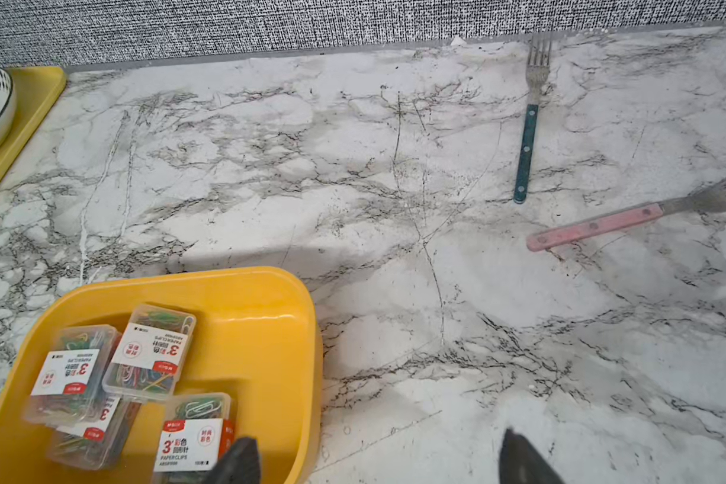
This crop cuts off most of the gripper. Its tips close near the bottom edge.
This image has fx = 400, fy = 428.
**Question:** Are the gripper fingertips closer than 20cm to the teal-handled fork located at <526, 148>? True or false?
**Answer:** false

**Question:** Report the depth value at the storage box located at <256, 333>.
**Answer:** roughly 36.2cm

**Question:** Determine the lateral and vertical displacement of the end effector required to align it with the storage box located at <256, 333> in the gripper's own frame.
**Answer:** left by 11.4cm, down by 14.8cm

